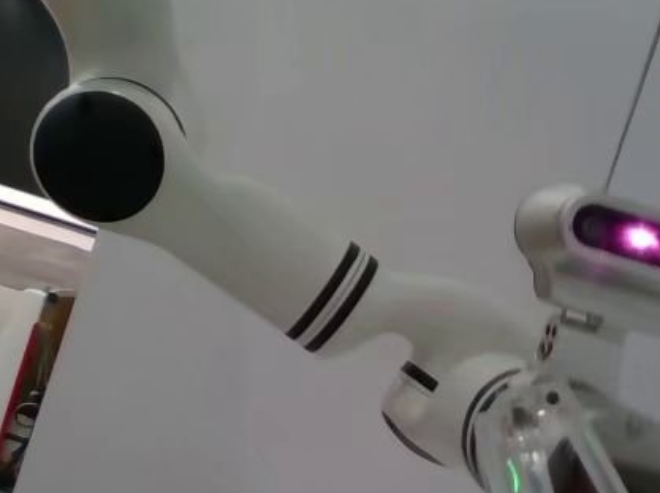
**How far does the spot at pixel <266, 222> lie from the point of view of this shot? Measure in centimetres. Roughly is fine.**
43

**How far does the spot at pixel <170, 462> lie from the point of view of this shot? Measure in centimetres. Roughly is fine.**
81

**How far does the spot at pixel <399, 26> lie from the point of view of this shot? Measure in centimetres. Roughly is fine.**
78

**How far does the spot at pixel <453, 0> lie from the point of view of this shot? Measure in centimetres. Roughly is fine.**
78

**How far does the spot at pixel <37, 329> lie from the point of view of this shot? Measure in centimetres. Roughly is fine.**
217

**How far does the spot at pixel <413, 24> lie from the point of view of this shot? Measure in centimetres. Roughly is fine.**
78

